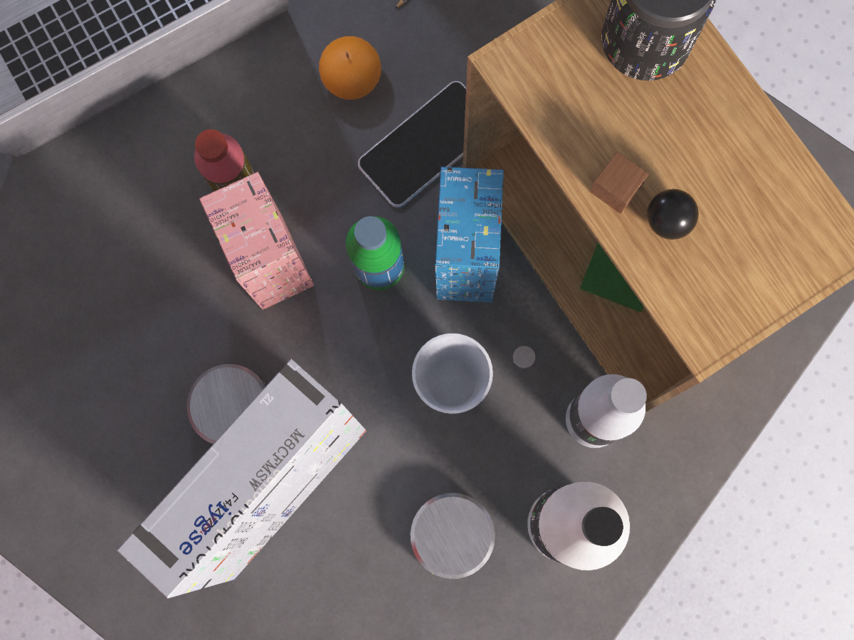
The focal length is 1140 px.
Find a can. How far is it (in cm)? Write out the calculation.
Location: (452, 535)
Endpoints: (452, 493), (452, 578)
Apparent span = 578 − 493 = 85 px
Actual span ≈ 8.4 cm
Distance = focal length × actual span ÷ apparent span = 1140 × 8.4 ÷ 85 = 112.7 cm
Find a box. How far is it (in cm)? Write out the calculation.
Location: (256, 241)
Endpoints: (226, 256), (287, 227)
Apparent span = √((287 − 226)² + (256 − 227)²) = 68 px
Actual span ≈ 6.3 cm
Distance = focal length × actual span ÷ apparent span = 1140 × 6.3 ÷ 68 = 105.6 cm
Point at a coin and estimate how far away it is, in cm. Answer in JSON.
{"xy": [524, 357], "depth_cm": 120.5}
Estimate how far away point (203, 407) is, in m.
1.169
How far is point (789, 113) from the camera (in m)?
1.248
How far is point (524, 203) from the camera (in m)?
1.230
